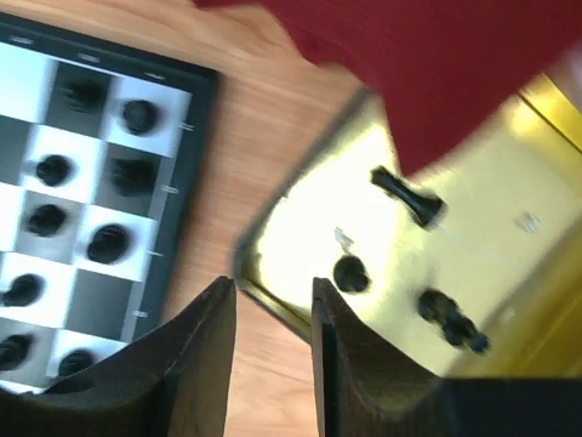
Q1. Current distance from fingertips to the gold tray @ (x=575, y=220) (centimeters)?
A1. 22.0

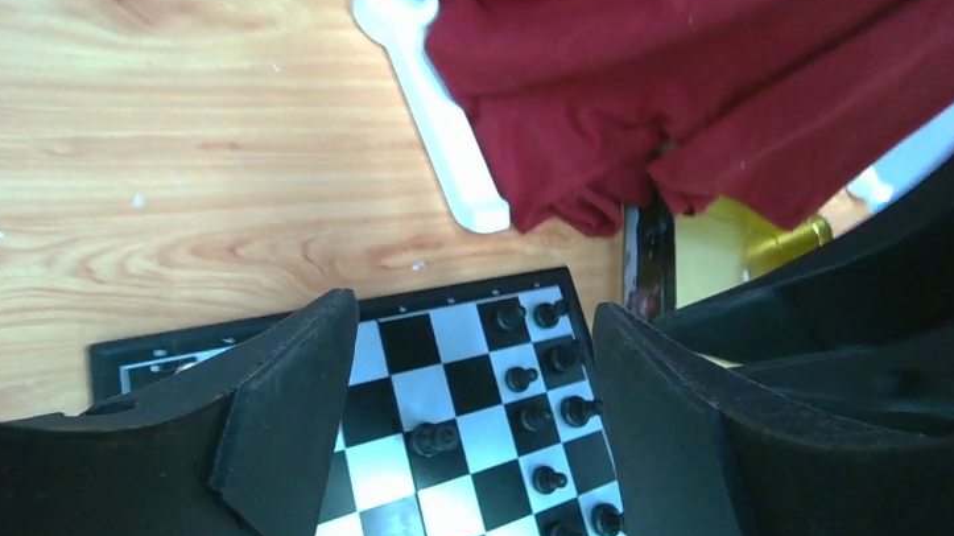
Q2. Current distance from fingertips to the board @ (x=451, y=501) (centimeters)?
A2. 20.2

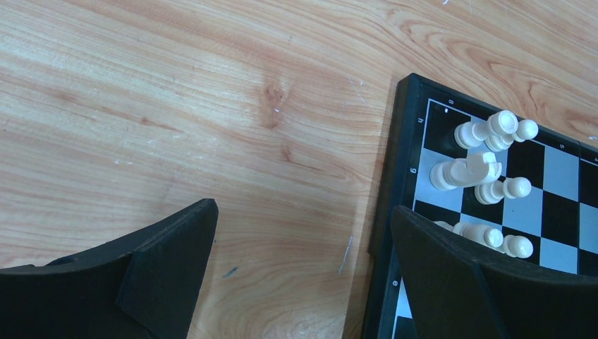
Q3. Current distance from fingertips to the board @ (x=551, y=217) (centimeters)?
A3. 17.0

